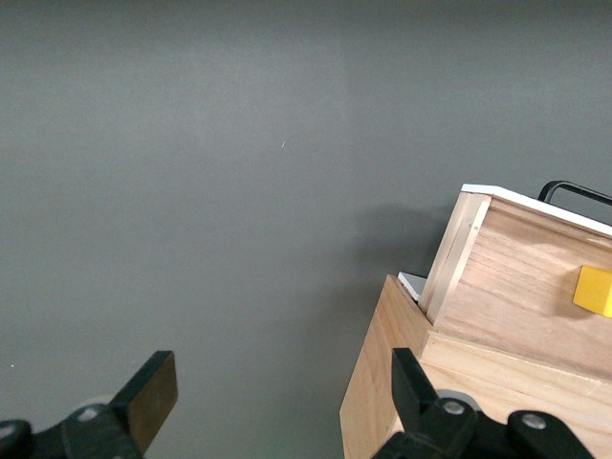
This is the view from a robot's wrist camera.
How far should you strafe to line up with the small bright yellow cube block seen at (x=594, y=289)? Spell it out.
thirty-five centimetres to the right
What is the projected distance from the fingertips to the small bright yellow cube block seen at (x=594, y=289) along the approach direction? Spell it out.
twenty-seven centimetres
